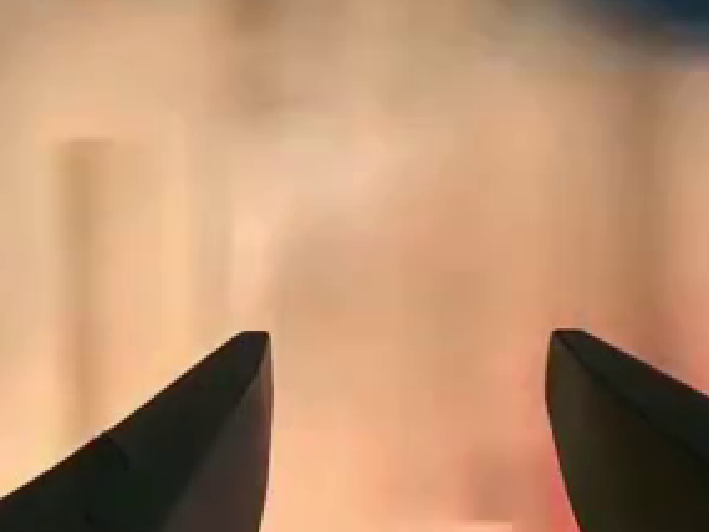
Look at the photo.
[INFO] point column 366, row 321 camera range: 9 in
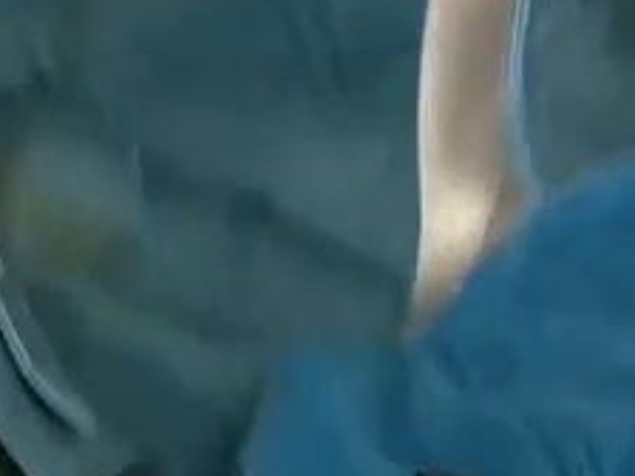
[INFO] point column 216, row 230 camera range: 10 in
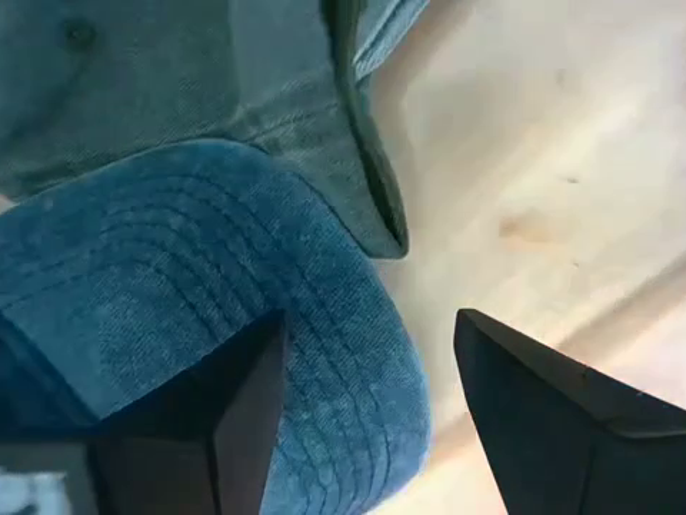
[INFO] point column 382, row 25 camera range: 4 in
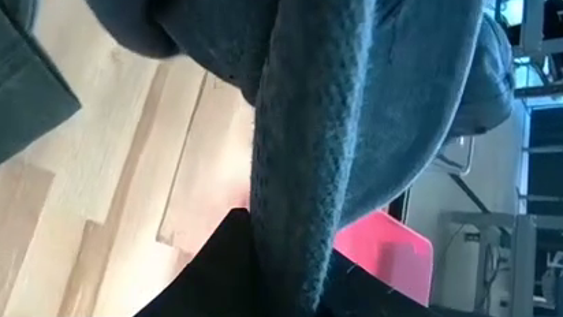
[INFO] point column 540, row 150 camera range: 161 in
